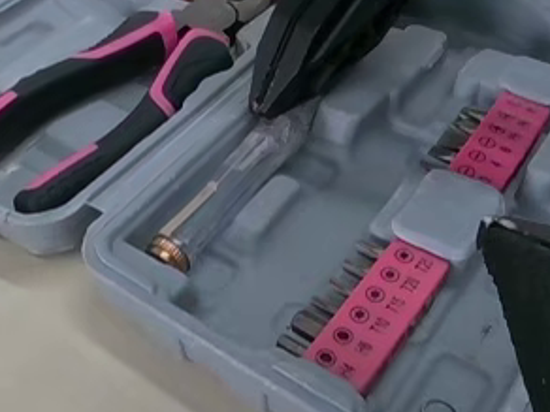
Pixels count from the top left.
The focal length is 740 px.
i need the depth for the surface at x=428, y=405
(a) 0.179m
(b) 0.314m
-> a
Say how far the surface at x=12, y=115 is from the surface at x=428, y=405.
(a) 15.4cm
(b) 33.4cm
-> a
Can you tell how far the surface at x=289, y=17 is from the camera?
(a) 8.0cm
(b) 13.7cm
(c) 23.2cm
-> c
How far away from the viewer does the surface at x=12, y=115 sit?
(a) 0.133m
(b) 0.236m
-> b
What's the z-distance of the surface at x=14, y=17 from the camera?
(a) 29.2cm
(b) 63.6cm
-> a
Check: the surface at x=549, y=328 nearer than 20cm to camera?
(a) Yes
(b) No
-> a
